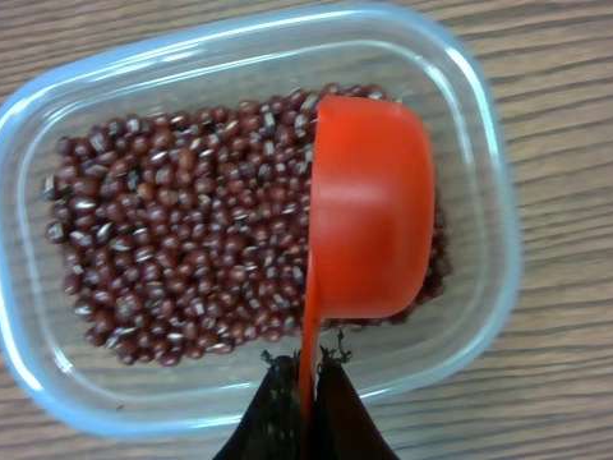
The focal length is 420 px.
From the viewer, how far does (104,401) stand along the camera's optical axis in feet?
0.658

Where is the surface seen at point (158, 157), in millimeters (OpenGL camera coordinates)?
(-52, 26, -149)

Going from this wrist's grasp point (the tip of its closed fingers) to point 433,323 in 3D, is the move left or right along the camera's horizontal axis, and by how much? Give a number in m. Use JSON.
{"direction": "right", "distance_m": 0.056}

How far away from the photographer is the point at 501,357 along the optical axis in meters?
0.190

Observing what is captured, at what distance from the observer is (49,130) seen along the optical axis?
7.80 inches

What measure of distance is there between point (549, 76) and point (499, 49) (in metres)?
0.026

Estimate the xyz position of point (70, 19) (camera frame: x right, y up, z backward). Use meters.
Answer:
(-0.112, 0.100, -0.198)

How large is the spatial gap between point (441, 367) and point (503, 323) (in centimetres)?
3.6

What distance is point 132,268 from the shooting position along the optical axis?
5.87 inches

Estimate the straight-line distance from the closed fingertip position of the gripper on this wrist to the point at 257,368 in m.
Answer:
0.109

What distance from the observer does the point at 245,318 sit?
0.159m

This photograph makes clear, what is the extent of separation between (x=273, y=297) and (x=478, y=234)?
3.88 inches

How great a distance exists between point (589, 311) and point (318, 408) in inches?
6.76

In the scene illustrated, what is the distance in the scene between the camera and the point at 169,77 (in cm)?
19.7

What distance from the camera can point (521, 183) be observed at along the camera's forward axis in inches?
7.42

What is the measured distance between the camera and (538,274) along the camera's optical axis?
18.9cm

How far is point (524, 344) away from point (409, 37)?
0.498 ft

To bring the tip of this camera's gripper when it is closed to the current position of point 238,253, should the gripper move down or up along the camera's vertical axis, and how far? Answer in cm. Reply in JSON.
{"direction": "up", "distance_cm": 2.6}

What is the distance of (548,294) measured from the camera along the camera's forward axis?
0.188 meters

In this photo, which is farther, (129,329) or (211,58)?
(211,58)

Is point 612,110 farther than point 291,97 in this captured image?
Yes

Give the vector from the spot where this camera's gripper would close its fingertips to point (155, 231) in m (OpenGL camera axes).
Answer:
(-0.056, 0.034, -0.055)

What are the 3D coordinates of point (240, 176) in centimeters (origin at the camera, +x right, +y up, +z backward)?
(-2.4, 2.0, -15.5)

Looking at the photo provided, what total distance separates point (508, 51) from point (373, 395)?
0.170 m
